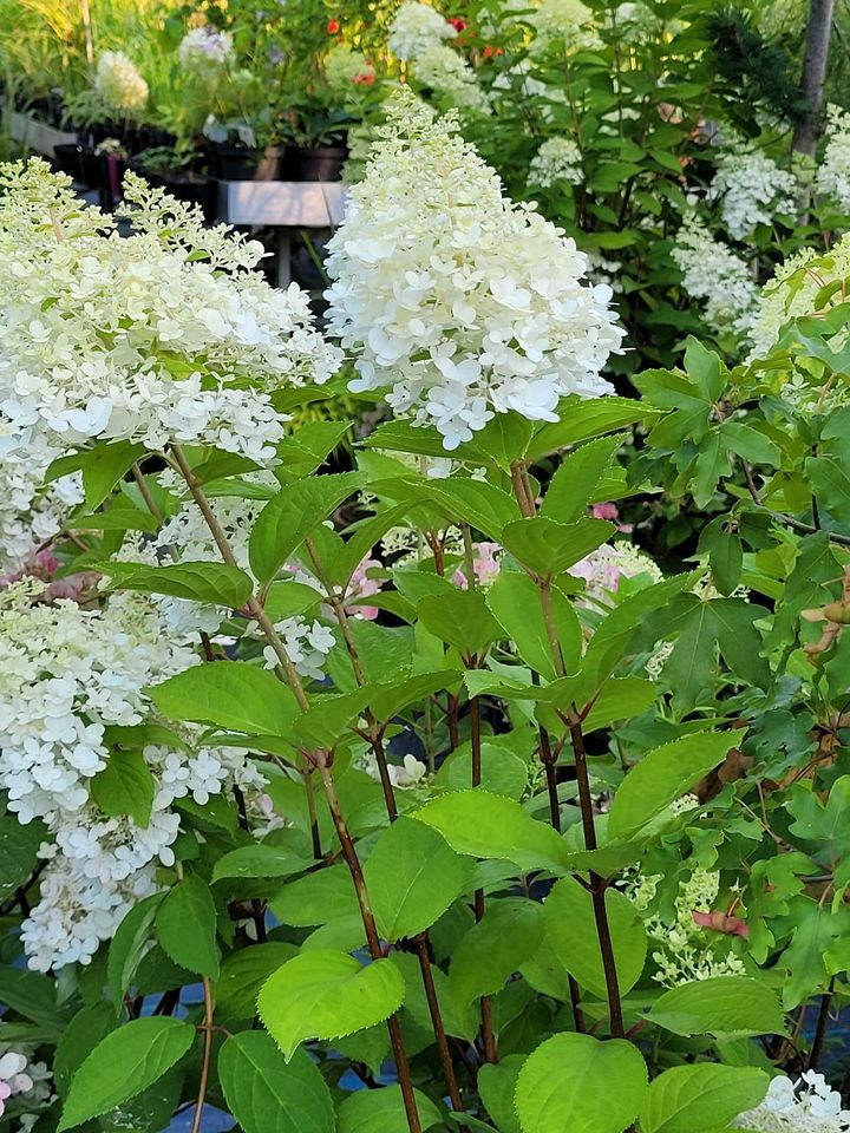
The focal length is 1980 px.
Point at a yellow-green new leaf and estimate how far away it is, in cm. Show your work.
Location: (495, 830)
Edges: (425, 805), (568, 857)
Span in pixels = √((568 - 425)² + (857 - 805)²) = 152 px
Actual span ≈ 8.6 cm
Distance = focal length × actual span / span in pixels = 1980 × 8.6 / 152 = 112.0 cm
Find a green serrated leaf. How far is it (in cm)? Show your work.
Location: (327, 997)
Edges: (260, 1013), (403, 980)
Span in pixels = √((403 - 260)² + (1013 - 980)²) = 147 px
Actual span ≈ 8.3 cm
Distance = focal length × actual span / span in pixels = 1980 × 8.3 / 147 = 111.8 cm
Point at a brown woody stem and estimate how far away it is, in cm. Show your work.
Location: (597, 881)
Edges: (574, 713), (619, 1036)
Span in pixels = √((619 - 574)² + (1036 - 713)²) = 326 px
Actual span ≈ 19.5 cm
Distance = focal length × actual span / span in pixels = 1980 × 19.5 / 326 = 118.4 cm
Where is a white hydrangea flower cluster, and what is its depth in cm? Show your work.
Location: (461, 287)
Edges: (372, 156), (549, 418)
Span in pixels = √((549 - 372)² + (418 - 156)²) = 316 px
Actual span ≈ 18.4 cm
Distance = focal length × actual span / span in pixels = 1980 × 18.4 / 316 = 115.3 cm
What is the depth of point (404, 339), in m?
1.141
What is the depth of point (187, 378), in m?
1.150
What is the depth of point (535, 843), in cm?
113.8
